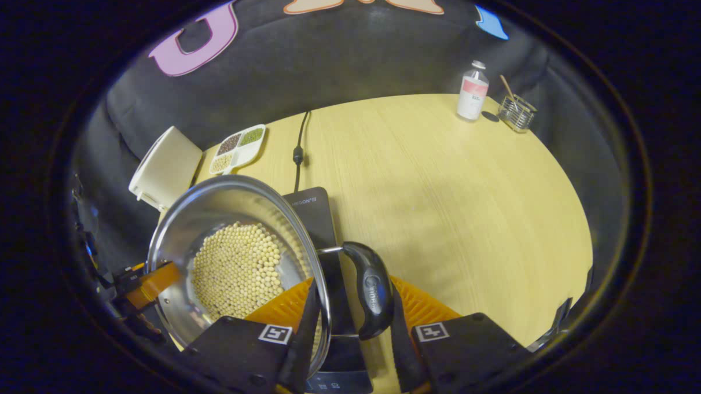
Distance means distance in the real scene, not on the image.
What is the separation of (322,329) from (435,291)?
166 millimetres

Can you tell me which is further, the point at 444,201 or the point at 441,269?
the point at 444,201

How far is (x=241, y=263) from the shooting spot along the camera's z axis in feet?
0.618

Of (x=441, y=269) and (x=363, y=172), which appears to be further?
(x=363, y=172)

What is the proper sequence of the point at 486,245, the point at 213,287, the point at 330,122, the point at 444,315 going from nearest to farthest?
1. the point at 444,315
2. the point at 213,287
3. the point at 486,245
4. the point at 330,122

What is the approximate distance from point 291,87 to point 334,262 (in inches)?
17.50

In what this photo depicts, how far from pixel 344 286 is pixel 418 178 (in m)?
0.221

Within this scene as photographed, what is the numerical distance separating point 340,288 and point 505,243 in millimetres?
258

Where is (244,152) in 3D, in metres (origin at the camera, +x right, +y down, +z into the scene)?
(-0.236, -0.116, 0.357)

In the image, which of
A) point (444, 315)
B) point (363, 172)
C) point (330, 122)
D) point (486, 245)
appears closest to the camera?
point (444, 315)

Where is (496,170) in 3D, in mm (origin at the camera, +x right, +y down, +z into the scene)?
(287, -62, 280)

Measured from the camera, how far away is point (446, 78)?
398 mm

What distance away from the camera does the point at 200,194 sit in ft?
0.561

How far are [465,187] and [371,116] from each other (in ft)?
0.913

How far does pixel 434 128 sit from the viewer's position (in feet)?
1.179

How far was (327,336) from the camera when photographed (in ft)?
0.305

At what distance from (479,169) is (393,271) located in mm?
261

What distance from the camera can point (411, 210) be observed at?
26.3 cm

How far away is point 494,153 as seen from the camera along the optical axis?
30.3cm

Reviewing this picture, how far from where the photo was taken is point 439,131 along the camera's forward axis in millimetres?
352

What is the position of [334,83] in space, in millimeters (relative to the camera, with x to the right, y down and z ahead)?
(-40, -327, 385)

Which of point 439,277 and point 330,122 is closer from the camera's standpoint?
point 439,277

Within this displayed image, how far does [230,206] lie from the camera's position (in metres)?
0.188
